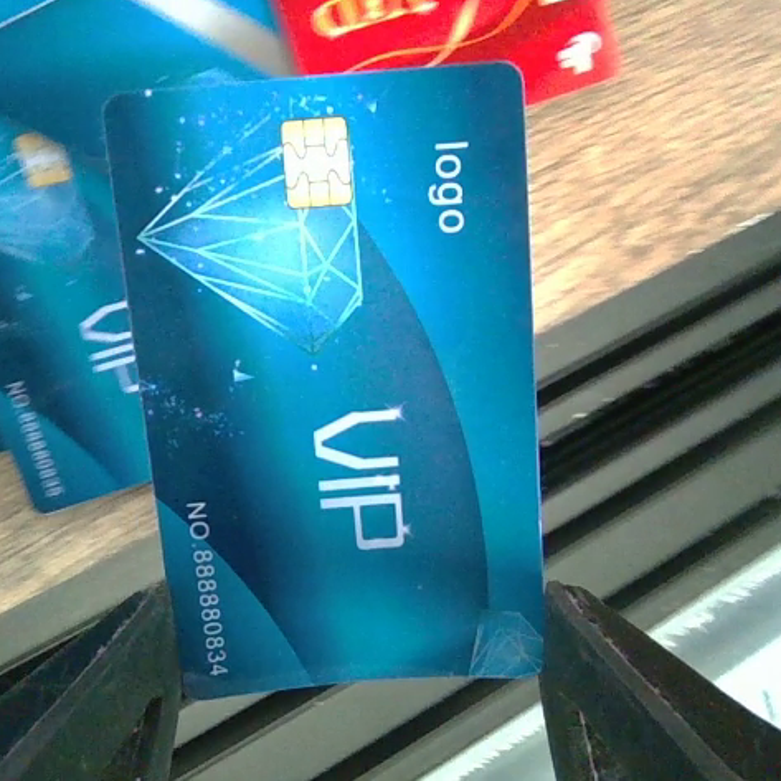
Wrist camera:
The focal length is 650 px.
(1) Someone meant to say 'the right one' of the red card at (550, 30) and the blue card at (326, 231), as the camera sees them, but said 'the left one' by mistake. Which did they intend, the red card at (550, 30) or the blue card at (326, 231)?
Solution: The red card.
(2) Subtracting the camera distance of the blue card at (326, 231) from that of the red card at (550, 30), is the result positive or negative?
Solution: Positive.
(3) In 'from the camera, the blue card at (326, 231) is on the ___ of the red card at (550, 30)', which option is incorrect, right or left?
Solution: Right.
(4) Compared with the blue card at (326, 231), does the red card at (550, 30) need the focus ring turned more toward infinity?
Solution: Yes.
